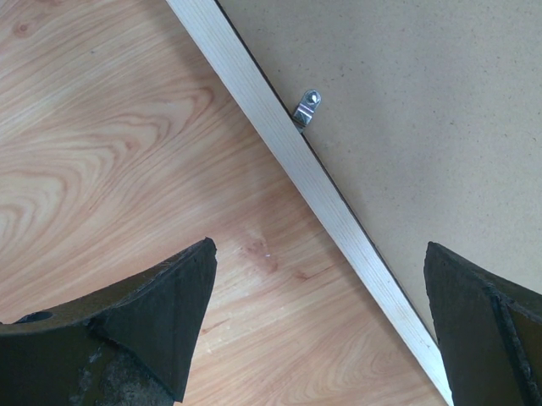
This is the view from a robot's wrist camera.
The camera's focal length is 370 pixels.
- How far is the small metal clip from me, looking through this camera, in mm?
- 208mm
- The small metal clip sideways from the fingers: how far, in mm?
- 6mm to the left
